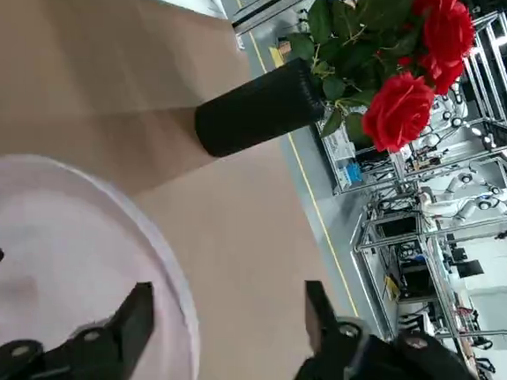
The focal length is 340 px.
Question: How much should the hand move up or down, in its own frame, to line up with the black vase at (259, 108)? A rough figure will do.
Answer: up 10 cm

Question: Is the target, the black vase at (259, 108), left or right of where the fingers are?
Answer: right

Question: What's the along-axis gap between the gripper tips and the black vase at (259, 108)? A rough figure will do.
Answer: 36 cm

